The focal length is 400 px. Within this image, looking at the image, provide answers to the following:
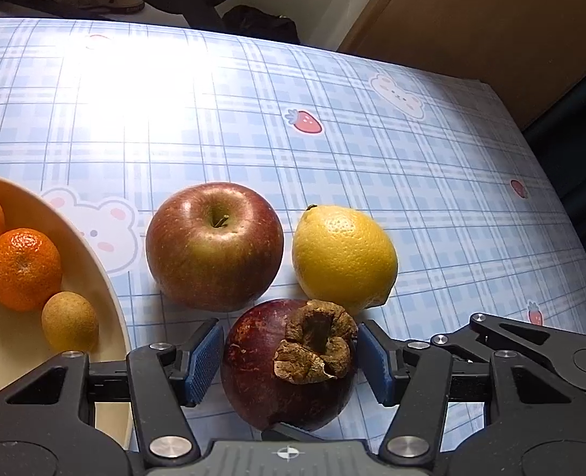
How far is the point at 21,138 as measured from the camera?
190 mm

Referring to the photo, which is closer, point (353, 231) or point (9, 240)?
point (9, 240)

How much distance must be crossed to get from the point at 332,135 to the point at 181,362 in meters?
0.24

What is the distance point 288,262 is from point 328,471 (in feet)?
0.59

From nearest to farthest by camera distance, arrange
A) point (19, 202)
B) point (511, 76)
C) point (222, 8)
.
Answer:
point (19, 202) → point (511, 76) → point (222, 8)

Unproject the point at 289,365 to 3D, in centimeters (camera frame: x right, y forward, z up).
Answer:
(-0.1, 12.8, -4.2)

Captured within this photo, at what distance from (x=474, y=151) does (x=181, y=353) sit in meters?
0.39

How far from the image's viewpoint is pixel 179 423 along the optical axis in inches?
2.60

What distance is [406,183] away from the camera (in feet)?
1.03

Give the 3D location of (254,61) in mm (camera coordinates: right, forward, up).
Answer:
(-32, 309, 145)

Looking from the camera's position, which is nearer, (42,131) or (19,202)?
(19,202)

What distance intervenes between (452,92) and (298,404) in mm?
434

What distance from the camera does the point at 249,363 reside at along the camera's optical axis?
13.4cm

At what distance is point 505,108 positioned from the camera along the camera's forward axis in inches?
19.68

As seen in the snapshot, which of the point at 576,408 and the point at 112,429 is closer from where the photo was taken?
the point at 576,408

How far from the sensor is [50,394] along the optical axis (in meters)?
0.07

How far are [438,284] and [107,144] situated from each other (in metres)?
0.24

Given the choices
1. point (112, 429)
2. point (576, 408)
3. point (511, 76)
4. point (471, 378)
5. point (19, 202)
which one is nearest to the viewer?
point (576, 408)

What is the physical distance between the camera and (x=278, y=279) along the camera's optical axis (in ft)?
0.75

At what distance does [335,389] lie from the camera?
0.13 m

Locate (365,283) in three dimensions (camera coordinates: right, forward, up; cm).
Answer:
(3.6, 19.7, -2.3)

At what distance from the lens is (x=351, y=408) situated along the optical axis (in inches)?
8.14

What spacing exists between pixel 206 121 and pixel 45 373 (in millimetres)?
214
